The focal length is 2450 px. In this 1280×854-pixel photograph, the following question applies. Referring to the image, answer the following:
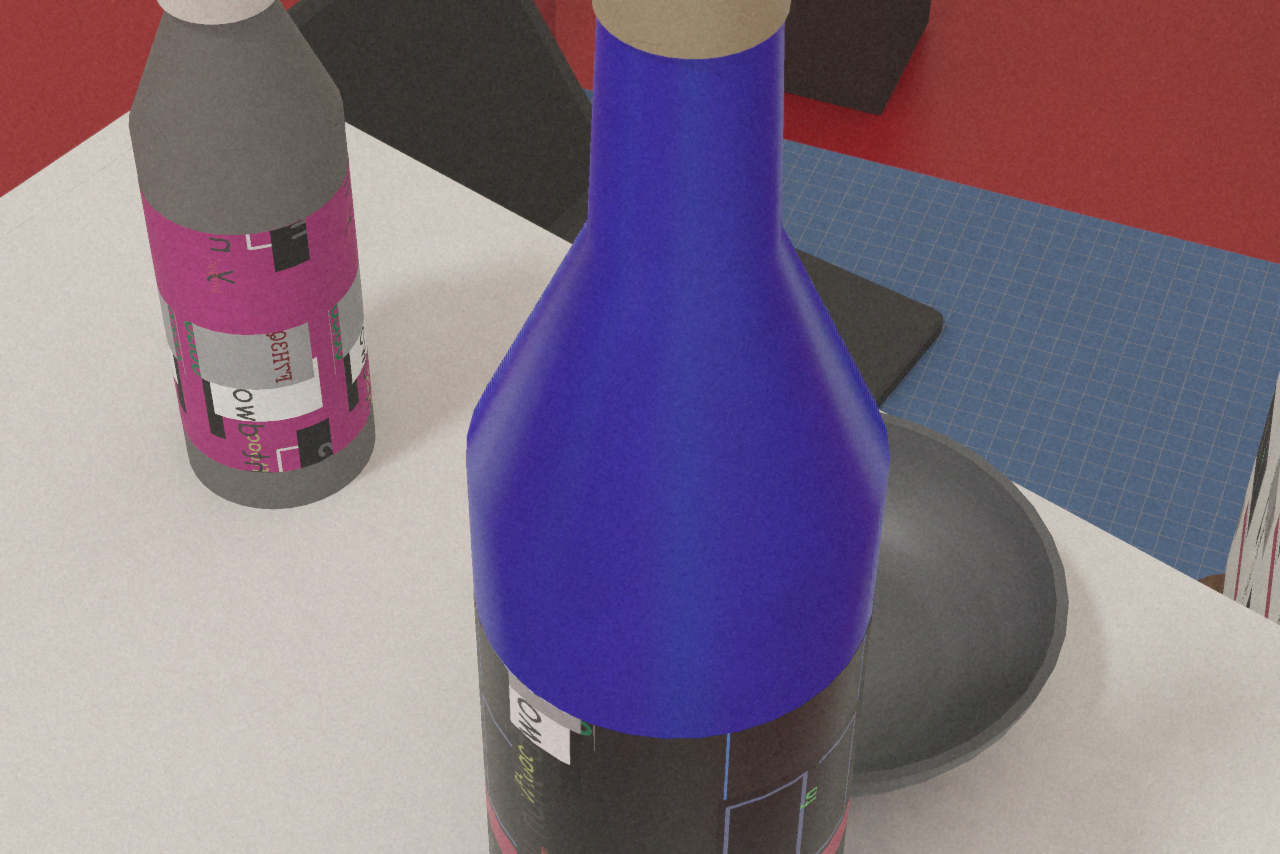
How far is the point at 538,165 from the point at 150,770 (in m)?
0.755

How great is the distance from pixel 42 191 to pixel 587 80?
1768 millimetres

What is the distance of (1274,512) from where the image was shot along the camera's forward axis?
0.808 meters

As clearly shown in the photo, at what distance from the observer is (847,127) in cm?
246.1

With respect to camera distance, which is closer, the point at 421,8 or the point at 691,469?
the point at 691,469

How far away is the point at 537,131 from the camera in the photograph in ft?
4.377

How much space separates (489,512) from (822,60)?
6.786ft

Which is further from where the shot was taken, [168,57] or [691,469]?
[168,57]

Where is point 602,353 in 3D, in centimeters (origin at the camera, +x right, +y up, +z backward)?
(-0.6, 1.2, -40.0)

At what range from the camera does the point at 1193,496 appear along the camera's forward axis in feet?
4.034

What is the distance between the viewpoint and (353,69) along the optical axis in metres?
1.249

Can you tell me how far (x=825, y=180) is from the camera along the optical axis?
1396mm

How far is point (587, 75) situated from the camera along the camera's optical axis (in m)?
2.516

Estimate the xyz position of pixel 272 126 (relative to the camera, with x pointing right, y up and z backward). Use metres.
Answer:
(-0.088, 0.072, -0.591)

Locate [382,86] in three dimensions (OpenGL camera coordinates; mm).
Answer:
(-132, 175, -1262)

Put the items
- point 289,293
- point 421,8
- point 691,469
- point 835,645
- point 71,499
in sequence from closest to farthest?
point 691,469 < point 835,645 < point 289,293 < point 71,499 < point 421,8

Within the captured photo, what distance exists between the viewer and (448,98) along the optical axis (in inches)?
50.86

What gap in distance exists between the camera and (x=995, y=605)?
2.098 feet

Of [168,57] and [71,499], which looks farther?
[71,499]

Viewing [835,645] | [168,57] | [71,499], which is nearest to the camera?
[835,645]

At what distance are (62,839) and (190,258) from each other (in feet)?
0.482

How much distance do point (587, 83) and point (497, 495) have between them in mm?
2114

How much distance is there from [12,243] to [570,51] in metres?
1.825
